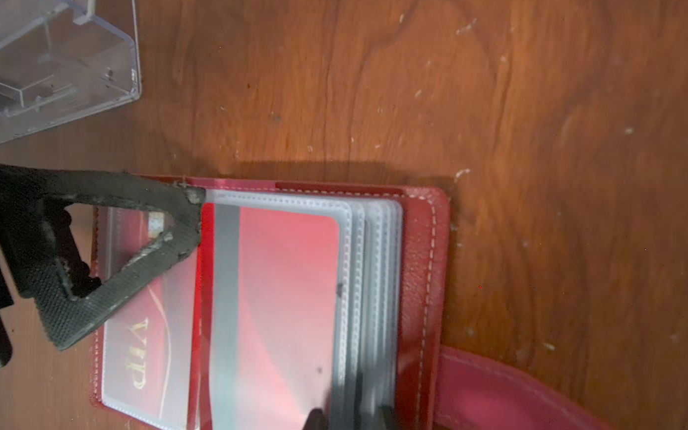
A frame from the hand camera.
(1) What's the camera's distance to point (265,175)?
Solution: Estimated at 12.1 cm.
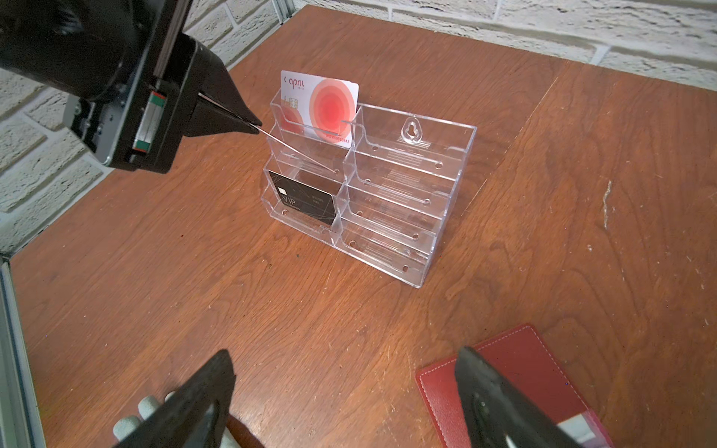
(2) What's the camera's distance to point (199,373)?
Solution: Estimated at 7.7 cm.
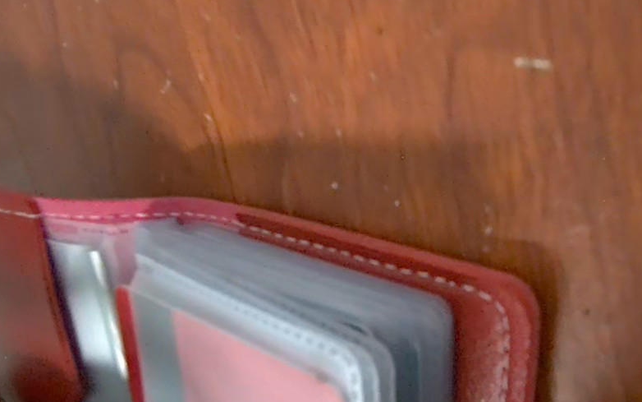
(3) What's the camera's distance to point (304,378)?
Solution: Estimated at 7.2 cm.
